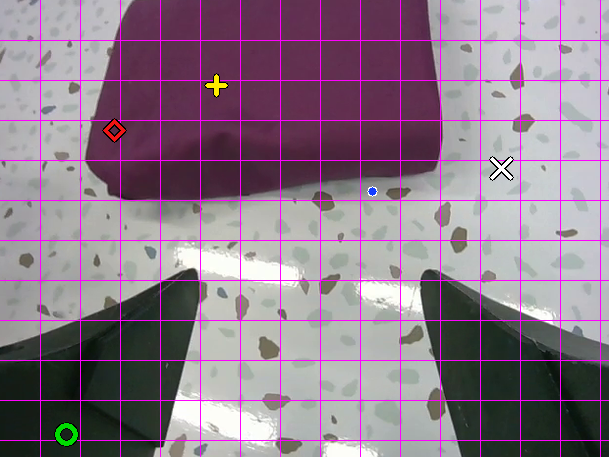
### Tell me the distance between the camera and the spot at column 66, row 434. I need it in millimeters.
The spot at column 66, row 434 is at a depth of 71 millimetres.

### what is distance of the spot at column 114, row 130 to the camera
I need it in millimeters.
The distance between the lens and the spot at column 114, row 130 is 316 millimetres.

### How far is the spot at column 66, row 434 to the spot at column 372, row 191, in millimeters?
The estimated distance from the spot at column 372, row 191 to the spot at column 66, row 434 is 278 millimetres.

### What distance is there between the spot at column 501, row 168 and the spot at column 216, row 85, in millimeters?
Straight-line distance, the spot at column 501, row 168 to the spot at column 216, row 85: 235 millimetres.

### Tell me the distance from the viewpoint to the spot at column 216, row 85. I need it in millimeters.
The camera sees the spot at column 216, row 85 at a depth of 309 millimetres.

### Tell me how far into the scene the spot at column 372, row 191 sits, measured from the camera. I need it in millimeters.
In this image, the depth of the spot at column 372, row 191 is roughly 321 millimetres.

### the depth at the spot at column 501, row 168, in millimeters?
From the viewpoint of this photo, the spot at column 501, row 168 is 300 millimetres away.

